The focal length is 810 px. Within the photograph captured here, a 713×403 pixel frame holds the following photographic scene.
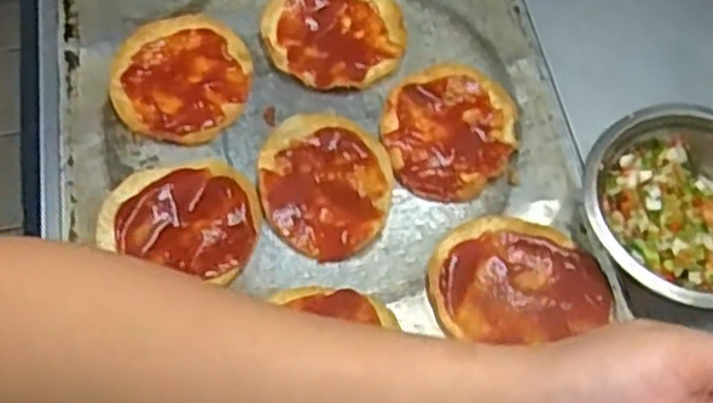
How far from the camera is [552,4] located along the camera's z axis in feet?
2.047

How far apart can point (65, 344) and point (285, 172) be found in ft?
0.810

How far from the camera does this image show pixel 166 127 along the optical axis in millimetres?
544

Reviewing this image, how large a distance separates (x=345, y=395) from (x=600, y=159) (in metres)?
0.264

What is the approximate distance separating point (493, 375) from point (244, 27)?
14.92 inches

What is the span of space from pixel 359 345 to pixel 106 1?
39.7cm

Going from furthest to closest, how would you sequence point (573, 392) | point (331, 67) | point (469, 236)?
1. point (331, 67)
2. point (469, 236)
3. point (573, 392)

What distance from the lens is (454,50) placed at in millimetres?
581

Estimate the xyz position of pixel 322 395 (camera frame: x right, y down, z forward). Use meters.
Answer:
(-0.013, 0.071, 0.298)

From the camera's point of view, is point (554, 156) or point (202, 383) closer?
point (202, 383)

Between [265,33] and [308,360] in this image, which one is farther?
[265,33]

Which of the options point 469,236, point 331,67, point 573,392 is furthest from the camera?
point 331,67

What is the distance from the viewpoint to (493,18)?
1.935ft

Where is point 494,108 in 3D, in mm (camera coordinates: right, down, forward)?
(94, -63, 547)

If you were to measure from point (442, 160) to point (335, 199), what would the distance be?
0.077 meters

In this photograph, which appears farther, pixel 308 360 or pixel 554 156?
pixel 554 156

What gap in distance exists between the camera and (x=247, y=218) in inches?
20.50

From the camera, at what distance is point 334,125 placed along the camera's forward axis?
1.755ft

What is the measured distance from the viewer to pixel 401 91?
0.559 m

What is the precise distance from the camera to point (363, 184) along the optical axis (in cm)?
52.1

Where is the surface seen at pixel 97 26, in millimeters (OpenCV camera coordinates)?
(-184, -125, 580)

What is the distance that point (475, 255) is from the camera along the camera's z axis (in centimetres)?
50.1

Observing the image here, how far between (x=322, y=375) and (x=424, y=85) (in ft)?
1.002
